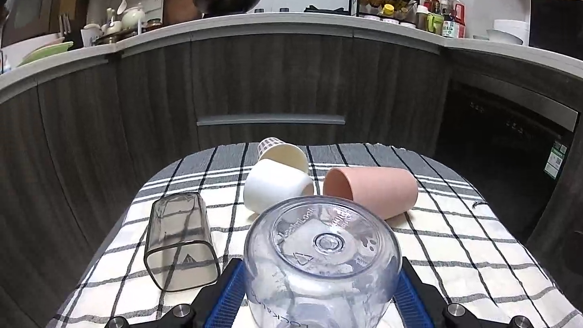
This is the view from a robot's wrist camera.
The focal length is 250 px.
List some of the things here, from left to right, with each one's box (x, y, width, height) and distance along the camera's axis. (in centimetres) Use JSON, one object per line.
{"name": "gray transparent cup", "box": [144, 192, 76, 100], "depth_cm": 19.3}
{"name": "white cup", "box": [244, 159, 70, 55], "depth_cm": 26.1}
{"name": "white cup", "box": [258, 137, 51, 38], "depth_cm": 31.1}
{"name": "pink cup", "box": [323, 167, 95, 52], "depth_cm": 26.7}

